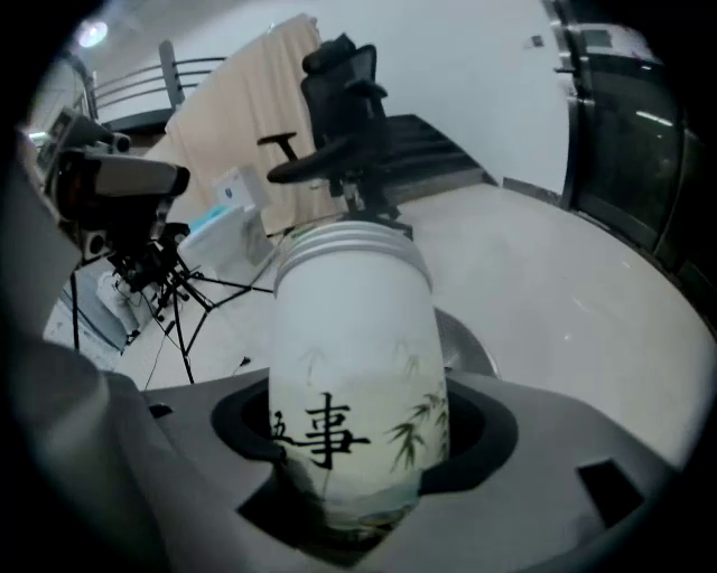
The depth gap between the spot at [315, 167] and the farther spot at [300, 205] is 35.4 inches.
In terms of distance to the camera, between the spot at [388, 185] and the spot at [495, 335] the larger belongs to the spot at [388, 185].
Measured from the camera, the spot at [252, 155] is 41.4 inches away.
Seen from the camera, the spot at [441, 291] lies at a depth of 21.8 inches.
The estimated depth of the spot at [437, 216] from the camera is 39.3 inches.
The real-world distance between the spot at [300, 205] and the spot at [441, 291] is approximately 55.8 inches.
